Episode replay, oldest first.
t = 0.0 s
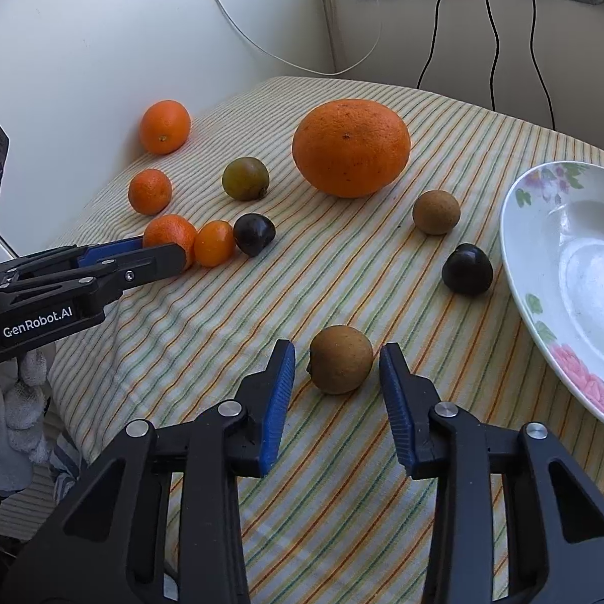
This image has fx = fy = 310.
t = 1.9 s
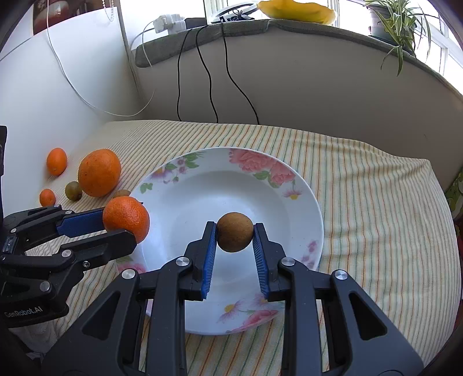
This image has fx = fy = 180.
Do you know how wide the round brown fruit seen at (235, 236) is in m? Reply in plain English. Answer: Roughly 0.023 m.
